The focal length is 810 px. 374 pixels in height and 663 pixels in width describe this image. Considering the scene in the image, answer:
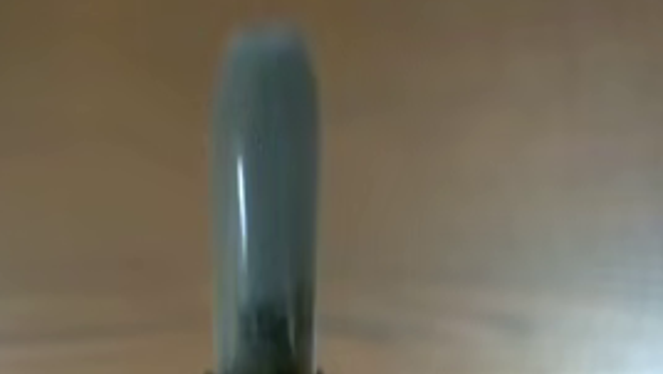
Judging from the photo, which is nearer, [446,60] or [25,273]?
[446,60]

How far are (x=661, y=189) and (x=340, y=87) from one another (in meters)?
0.115

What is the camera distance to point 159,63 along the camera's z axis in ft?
0.920

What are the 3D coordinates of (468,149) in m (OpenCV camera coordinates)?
(0.047, -0.013, 0.284)

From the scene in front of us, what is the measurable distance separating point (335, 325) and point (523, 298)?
6.8cm

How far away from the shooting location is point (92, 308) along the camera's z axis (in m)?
0.306

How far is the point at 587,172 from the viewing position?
0.284 m

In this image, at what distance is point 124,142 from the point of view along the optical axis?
0.288 m

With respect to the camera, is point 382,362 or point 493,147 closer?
point 493,147

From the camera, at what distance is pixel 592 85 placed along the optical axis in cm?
27.6

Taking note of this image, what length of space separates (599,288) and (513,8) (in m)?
0.104

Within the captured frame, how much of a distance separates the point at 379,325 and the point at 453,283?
3.1 cm

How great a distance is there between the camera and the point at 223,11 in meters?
0.275

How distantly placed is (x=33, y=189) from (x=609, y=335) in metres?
0.217

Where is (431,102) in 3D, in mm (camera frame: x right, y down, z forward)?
(34, -29, 280)

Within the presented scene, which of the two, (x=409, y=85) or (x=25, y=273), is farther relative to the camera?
(x=25, y=273)

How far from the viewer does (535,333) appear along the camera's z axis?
0.985 feet

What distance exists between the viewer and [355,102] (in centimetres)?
28.1

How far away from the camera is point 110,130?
28.7 centimetres

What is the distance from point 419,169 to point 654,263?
3.47 inches

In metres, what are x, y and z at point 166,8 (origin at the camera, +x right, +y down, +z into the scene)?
(-0.058, -0.063, 0.275)
